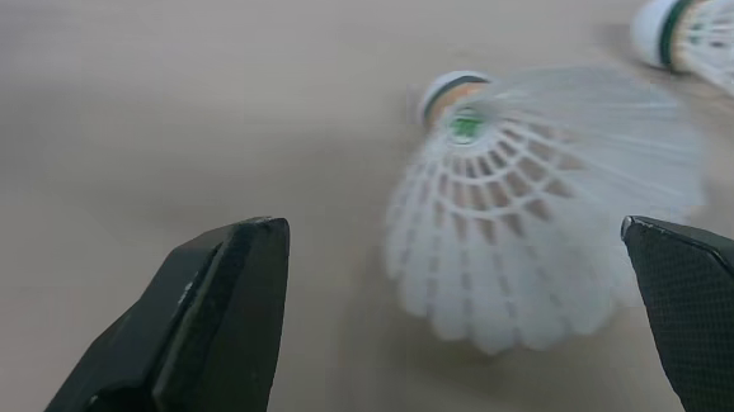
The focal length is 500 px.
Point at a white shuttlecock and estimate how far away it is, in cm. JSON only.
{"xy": [517, 192], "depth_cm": 14.5}
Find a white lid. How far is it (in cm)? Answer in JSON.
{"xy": [650, 19], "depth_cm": 19.3}
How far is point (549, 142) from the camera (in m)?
0.153
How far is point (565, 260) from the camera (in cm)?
12.9
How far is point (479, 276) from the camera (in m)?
0.126
